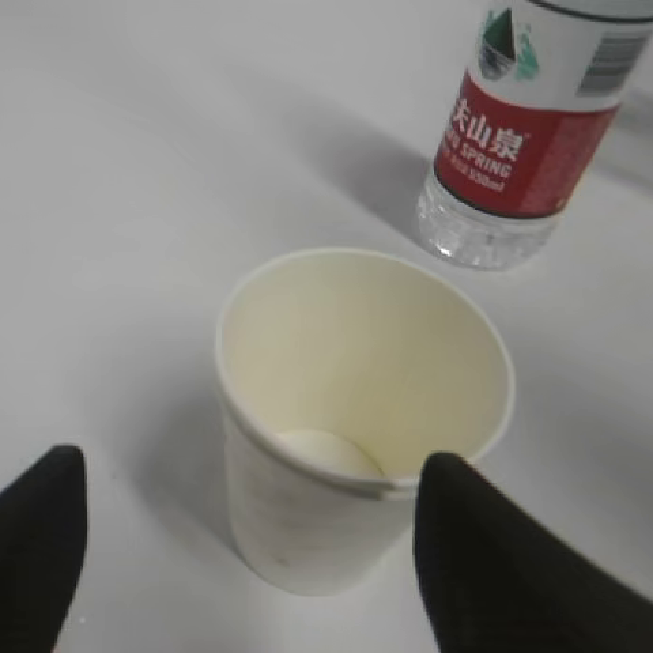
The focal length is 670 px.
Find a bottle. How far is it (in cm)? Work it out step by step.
Position in the image: (547, 78)
Edge pixels: (464, 79), (595, 148)
Size in pixels = √((595 − 464)² + (148 − 79)²) = 148 px
True size ≈ 5.9 cm
Depth = focal length × true size / size in pixels = 670 × 5.9 / 148 = 26.7 cm
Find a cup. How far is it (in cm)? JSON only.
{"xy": [359, 367], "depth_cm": 20.8}
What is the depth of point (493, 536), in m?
0.099
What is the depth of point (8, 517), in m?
0.098
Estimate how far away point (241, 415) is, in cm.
15.4
